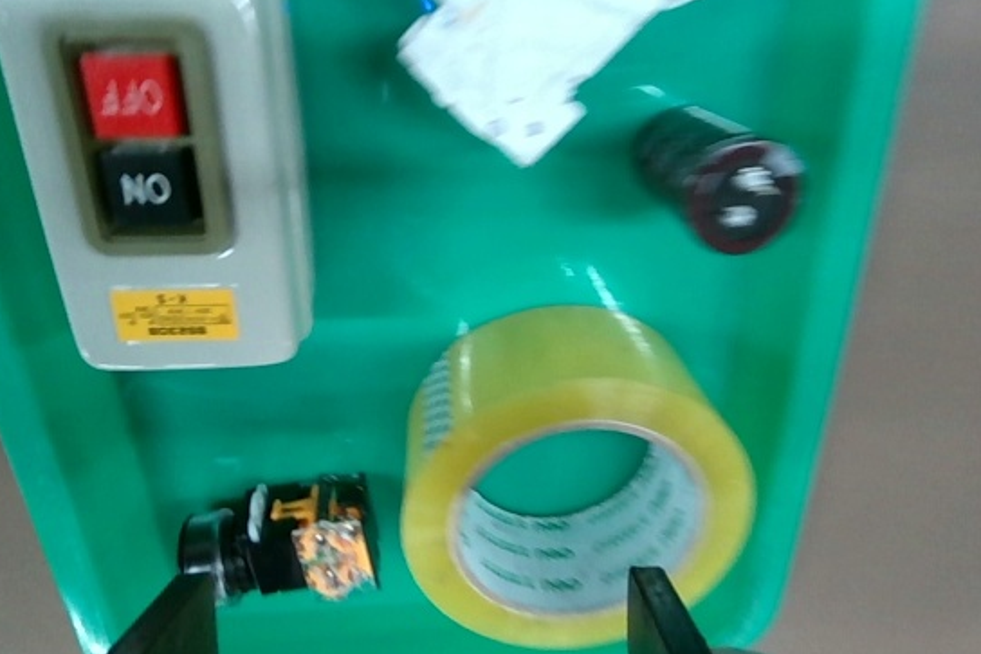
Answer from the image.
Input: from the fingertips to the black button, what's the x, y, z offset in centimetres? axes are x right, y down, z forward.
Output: (7.2, -9.7, 0.8)
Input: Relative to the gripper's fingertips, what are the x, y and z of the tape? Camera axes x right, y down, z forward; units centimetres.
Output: (3.8, -4.9, 4.3)
